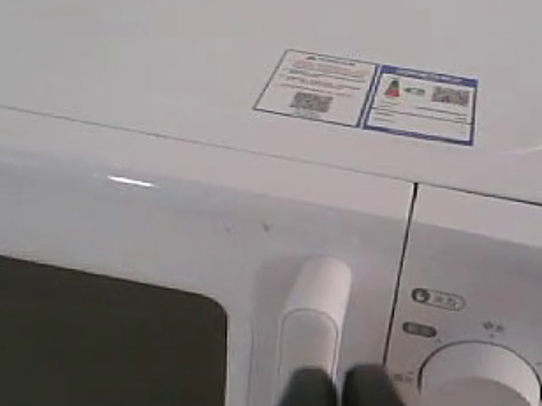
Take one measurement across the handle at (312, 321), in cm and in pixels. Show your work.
Real size ~ 2.1 cm
Edges: (282, 316), (343, 326)
Size in the image = sqrt((343 - 282)**2 + (326 - 316)**2) = 62 px
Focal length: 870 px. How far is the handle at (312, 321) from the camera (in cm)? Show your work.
Distance = focal length * real size / size in the image = 870 * 2.1 / 62 = 29.5 cm
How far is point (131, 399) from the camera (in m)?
0.381
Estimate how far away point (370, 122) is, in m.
0.355
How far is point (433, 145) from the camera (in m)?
0.343
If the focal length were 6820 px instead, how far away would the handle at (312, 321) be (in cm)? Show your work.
Distance = focal length * real size / size in the image = 6820 * 2.1 / 62 = 231.0 cm
